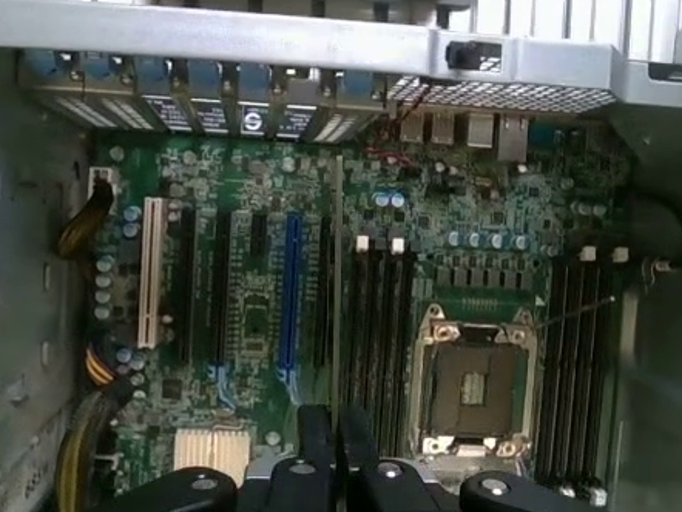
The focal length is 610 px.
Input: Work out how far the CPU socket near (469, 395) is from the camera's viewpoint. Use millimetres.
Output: That's 381 millimetres.
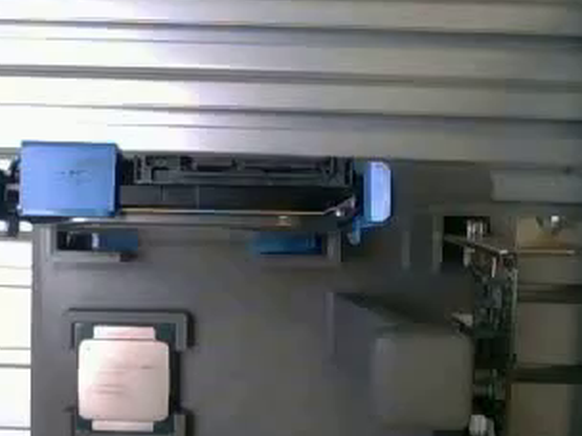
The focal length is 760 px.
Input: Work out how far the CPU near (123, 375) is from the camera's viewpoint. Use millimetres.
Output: That's 336 millimetres.
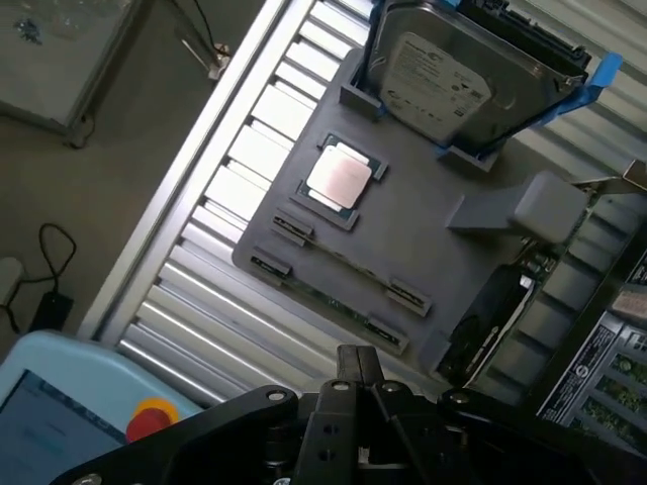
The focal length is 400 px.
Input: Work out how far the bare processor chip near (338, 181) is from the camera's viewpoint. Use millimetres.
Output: That's 316 millimetres.
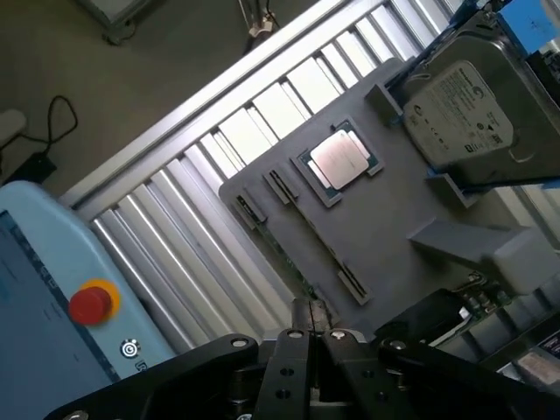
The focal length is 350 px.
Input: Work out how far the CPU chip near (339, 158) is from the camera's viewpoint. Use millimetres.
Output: That's 302 millimetres.
